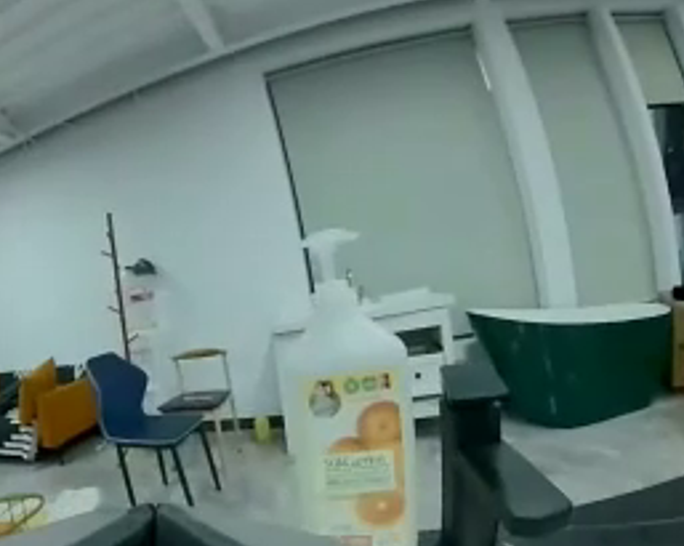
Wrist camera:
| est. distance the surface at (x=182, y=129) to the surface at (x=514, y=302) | 2.67 m. |
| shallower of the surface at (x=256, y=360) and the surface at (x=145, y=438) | The surface at (x=145, y=438). |
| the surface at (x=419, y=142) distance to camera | 2.97 m. |
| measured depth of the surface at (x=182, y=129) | 2.83 m. |
